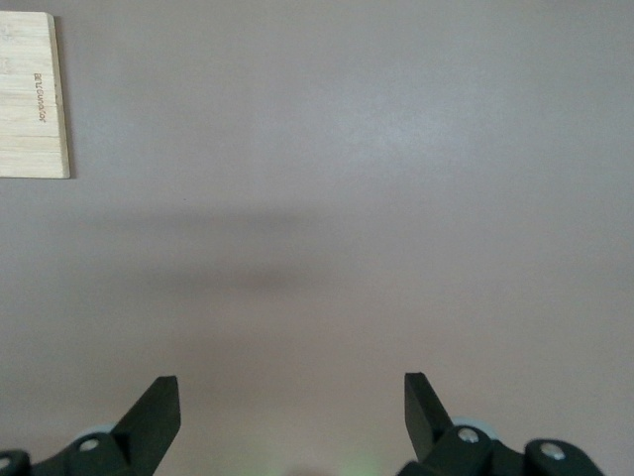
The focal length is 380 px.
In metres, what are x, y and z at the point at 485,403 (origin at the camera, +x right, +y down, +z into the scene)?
(0.293, 0.288, 0.670)

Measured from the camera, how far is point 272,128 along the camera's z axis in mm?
590

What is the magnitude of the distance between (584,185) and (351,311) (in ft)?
1.37

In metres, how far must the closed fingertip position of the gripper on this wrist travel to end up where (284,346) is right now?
0.51

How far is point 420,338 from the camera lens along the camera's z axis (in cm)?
65.0

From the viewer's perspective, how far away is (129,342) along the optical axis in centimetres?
66.6

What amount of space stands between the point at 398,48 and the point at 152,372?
0.67 meters

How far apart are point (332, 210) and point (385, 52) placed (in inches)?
9.79

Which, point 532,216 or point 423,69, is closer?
point 423,69

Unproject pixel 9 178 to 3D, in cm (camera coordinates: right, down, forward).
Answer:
(-49.9, -9.9, 61.1)

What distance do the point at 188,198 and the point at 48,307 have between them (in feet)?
1.05

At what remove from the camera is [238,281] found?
63.9cm

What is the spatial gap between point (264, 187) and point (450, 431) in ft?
1.75

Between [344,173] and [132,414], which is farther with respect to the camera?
[344,173]

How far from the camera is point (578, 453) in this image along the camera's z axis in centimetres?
9.5

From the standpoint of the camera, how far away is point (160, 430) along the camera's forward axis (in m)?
0.13

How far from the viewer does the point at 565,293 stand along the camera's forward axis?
2.057 ft

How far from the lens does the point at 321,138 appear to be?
591 mm

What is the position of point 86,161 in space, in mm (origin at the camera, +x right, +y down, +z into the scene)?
(-371, -125, 607)

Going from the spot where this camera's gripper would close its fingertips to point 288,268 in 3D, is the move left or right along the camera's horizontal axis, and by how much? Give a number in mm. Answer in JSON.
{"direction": "left", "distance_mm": 40}

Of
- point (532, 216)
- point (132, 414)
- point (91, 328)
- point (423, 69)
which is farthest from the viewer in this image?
point (91, 328)

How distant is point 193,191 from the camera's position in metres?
0.61

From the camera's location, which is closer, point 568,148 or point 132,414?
point 132,414

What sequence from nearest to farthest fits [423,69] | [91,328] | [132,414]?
[132,414]
[423,69]
[91,328]

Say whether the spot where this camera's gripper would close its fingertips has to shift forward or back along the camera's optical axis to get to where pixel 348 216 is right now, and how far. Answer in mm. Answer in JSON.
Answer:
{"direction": "forward", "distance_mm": 450}

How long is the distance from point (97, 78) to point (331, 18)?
0.37 m

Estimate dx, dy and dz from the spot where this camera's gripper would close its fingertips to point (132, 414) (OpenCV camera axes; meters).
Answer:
(-0.047, -0.006, -0.046)
